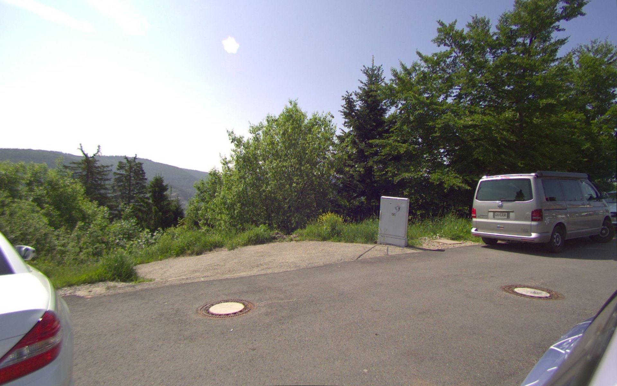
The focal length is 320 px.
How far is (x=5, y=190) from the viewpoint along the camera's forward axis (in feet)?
41.7

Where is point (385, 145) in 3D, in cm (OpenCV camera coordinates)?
(381, -199, 1495)

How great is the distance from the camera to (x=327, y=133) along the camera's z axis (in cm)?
1358

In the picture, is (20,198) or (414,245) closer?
(414,245)

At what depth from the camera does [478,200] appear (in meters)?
8.99

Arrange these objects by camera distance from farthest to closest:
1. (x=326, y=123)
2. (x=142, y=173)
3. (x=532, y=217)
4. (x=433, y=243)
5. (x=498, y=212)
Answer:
(x=142, y=173)
(x=326, y=123)
(x=433, y=243)
(x=498, y=212)
(x=532, y=217)

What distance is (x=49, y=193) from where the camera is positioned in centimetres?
1409

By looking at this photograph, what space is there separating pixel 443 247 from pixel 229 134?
10.6 metres

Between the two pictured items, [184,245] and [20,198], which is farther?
[20,198]

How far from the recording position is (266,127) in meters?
15.2

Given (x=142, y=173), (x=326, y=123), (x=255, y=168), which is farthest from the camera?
(x=142, y=173)

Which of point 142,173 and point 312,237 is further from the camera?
point 142,173

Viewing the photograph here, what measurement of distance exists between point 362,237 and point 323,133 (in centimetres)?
562

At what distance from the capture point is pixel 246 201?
46.3ft

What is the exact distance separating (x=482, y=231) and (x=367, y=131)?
27.8 ft

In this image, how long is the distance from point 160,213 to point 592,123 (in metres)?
34.8

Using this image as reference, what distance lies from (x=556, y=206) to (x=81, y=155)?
61.2 metres

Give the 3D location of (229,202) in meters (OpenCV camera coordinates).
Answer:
(-3.46, 0.58, 14.79)

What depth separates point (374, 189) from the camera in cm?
1773

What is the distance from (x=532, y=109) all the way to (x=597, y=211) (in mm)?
5174

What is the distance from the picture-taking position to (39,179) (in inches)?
548

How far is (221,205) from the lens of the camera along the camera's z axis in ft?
46.8

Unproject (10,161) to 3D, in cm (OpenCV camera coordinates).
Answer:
(-1273, -114, 1382)
